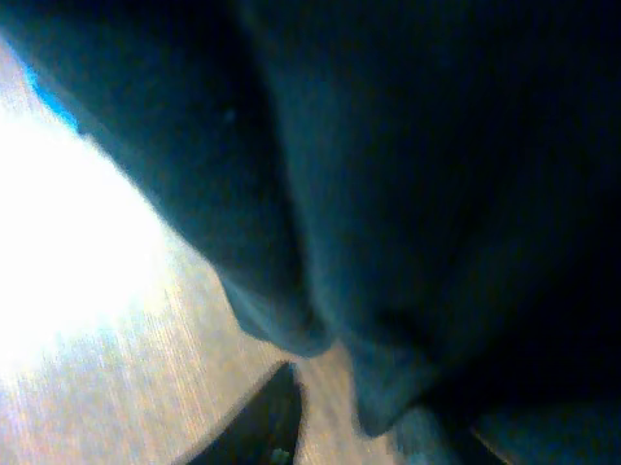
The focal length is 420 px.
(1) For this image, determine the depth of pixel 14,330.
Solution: 0.287 m
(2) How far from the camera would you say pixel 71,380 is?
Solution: 0.272 m
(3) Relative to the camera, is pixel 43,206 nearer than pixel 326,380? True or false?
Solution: False
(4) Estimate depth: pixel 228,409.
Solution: 0.256 m
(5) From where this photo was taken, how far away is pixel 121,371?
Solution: 0.271 m
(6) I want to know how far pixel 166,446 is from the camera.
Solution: 0.253 m
